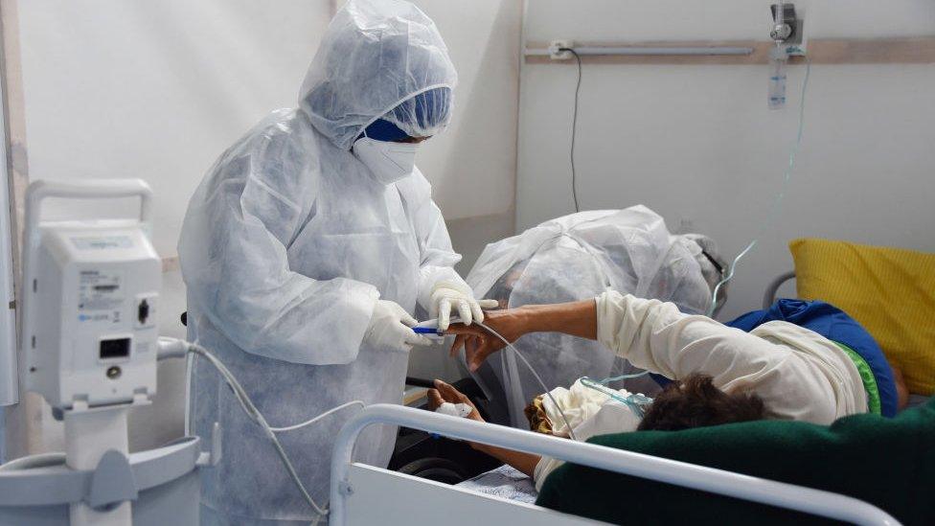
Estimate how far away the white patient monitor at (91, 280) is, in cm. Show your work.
Opposite edges: (91, 180), (91, 406)
Real size ≈ 24.7 cm
Size in the image = 406 − 180 = 226 px
Focal length ≈ 860 px
Depth = focal length × real size ÷ size in the image = 860 × 24.7 ÷ 226 = 94.0 cm
